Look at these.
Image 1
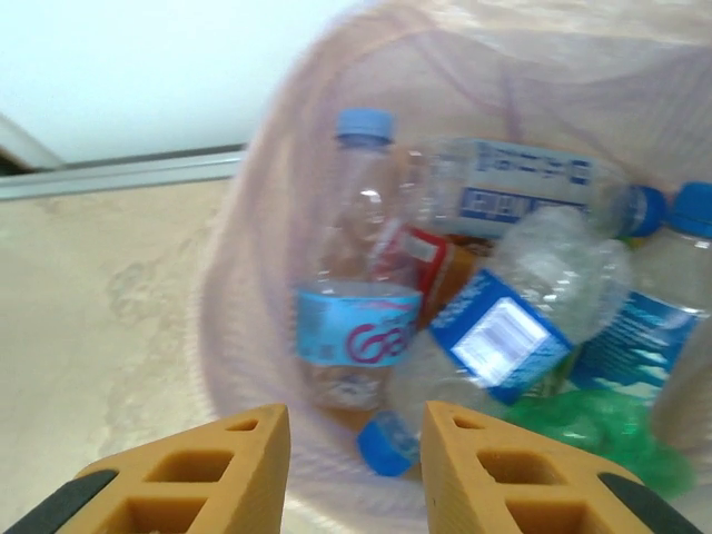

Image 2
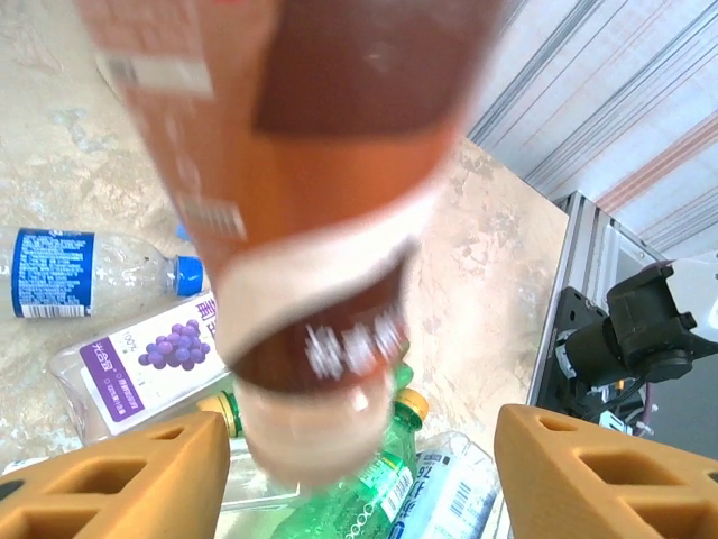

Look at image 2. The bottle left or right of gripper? left
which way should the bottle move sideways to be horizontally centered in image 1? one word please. left
